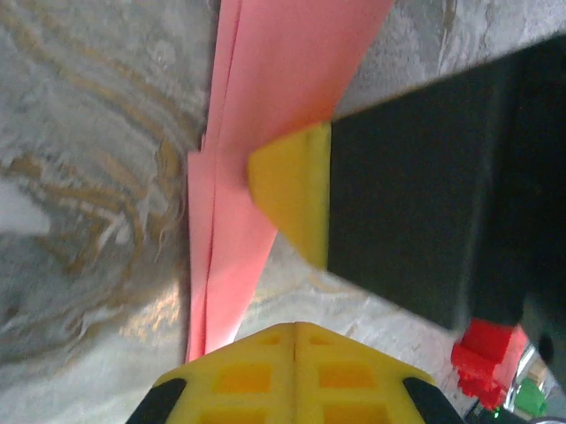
The approach-axis offset between the TCP and the red block is 0.13 metres.
The range from the camera to the paper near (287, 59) is 0.11 metres.
Seen from the hand camera, aiming at the red block calls for a shift down.
The red block is positioned to the gripper's right.
The lateral and vertical move bringing the gripper in line with the paper is 0.00 metres to the left and 0.07 metres up.
